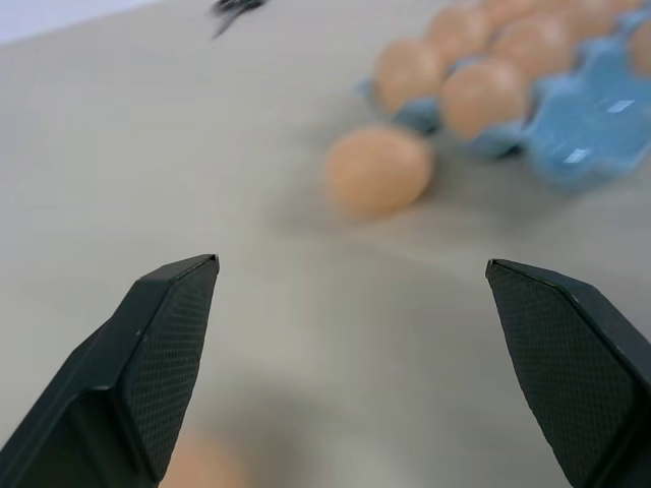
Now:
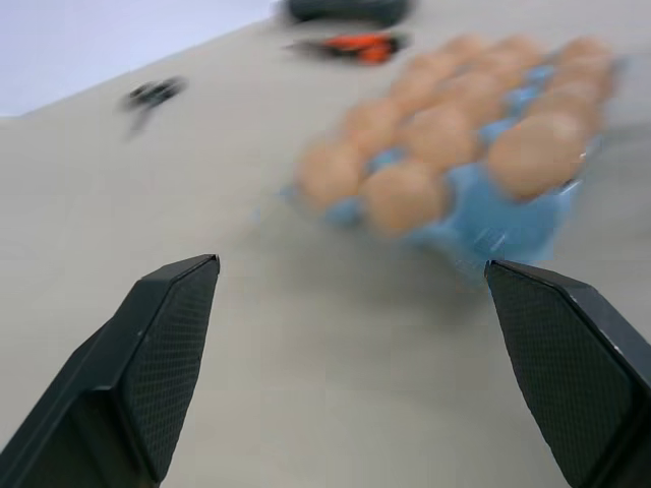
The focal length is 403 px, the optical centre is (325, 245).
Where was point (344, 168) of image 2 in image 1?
[427, 66]
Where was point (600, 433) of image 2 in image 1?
on the gripper
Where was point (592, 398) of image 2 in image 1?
on the gripper
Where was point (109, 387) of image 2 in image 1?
on the gripper
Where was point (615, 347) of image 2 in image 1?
on the gripper
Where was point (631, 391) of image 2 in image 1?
on the gripper
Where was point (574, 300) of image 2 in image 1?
on the gripper
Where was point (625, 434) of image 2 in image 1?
on the gripper
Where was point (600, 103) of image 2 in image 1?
out of view
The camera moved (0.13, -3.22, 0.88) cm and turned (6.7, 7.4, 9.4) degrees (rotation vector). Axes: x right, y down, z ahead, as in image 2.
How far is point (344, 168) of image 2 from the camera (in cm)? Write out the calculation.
In image 1: (427, 66)
Lens distortion: small
Without the rotation = (427, 66) rotated by (-6.7, -7.4, -9.4) degrees = (345, 113)
Disparity in y = 113 − 168 = -55 px
Pixels from centre = 113 − 245 = -132 px
Depth = (focal length × move down − pixels from centre × move ahead) / disparity = (403 × (-3.22) − (-132) × 0.88) / (-55) = (-1297.66 − (-116.16)) / (-55) = -1181.5 / (-55) = 21.5 cm
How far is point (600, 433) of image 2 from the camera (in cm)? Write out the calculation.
In image 1: it moves with the camera, so can't triangulate
Estimated depth ≈ 6.2 cm
